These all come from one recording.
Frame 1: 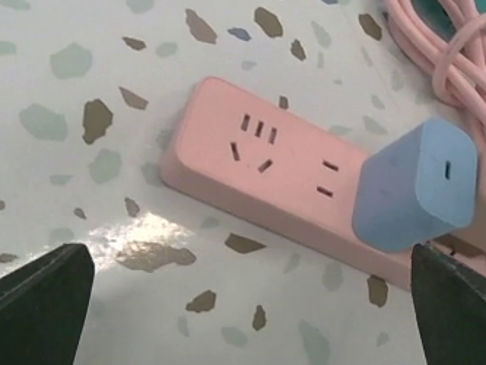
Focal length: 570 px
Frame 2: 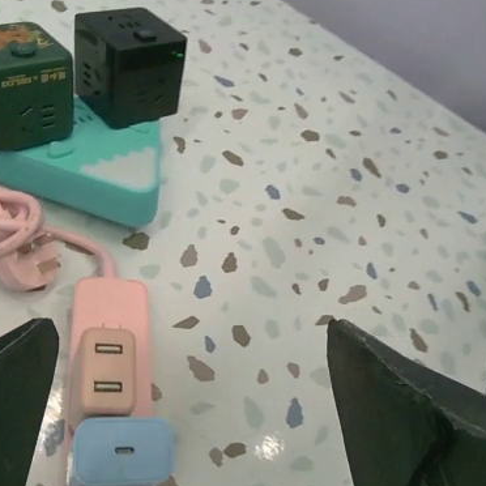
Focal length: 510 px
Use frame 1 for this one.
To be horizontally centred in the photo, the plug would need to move left.
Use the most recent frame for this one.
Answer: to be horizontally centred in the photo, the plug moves right.
